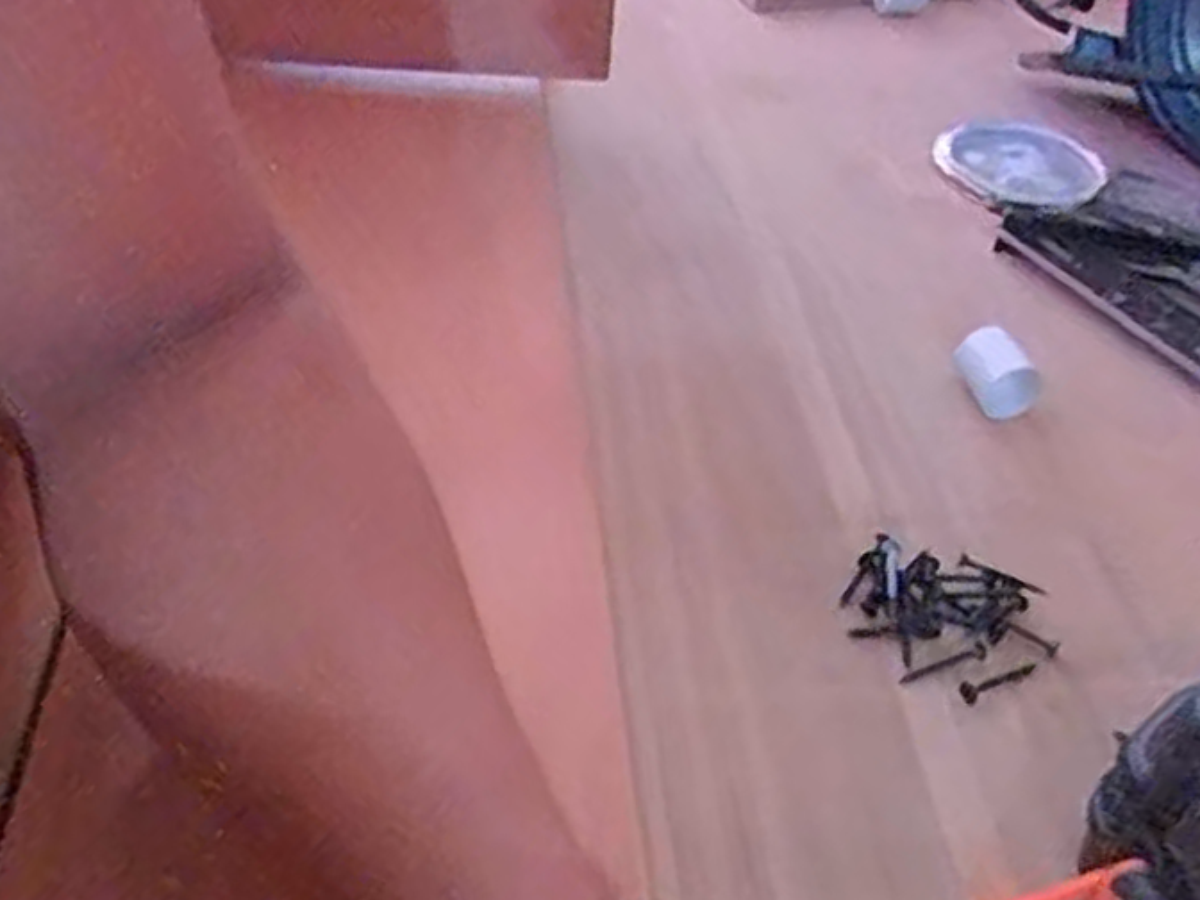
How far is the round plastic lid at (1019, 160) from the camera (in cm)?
66.9
